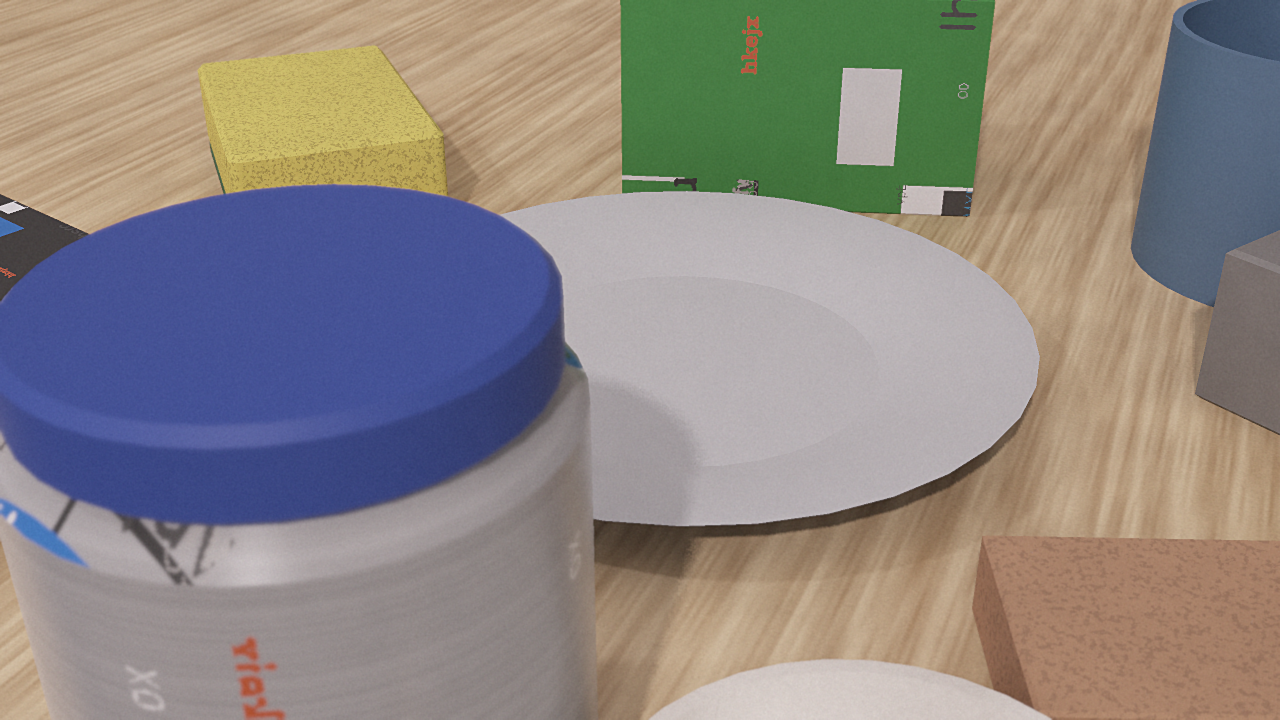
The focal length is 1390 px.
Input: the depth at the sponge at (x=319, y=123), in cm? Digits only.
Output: 47.9
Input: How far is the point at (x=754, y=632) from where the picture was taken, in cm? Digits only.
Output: 30.2
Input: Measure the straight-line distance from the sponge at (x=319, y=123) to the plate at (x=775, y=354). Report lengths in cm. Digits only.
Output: 18.6
